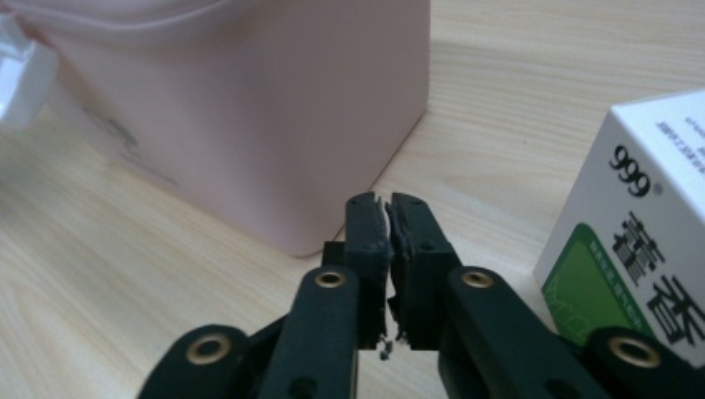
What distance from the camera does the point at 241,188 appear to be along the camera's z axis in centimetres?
14.7

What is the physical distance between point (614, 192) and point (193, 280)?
18.5cm

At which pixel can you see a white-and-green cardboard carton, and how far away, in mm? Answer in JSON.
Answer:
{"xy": [632, 250], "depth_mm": 92}

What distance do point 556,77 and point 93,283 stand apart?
312 mm

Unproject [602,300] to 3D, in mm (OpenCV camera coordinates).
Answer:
(77, 31, 109)

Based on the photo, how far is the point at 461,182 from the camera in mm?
201

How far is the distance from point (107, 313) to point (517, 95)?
0.274 m

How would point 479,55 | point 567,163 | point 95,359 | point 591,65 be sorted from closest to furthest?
point 95,359
point 567,163
point 591,65
point 479,55

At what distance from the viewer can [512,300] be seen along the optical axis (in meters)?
0.064

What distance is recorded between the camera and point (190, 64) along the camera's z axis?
0.100 meters

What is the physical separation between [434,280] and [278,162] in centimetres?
8.2

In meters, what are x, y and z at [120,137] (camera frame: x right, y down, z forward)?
(-0.119, -0.032, 0.185)

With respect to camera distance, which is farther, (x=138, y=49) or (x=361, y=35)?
(x=361, y=35)

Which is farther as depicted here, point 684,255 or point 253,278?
point 253,278

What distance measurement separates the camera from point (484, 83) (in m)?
0.251

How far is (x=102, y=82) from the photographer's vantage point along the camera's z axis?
13.6cm

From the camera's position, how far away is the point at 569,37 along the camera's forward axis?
268mm

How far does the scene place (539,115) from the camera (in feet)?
0.732
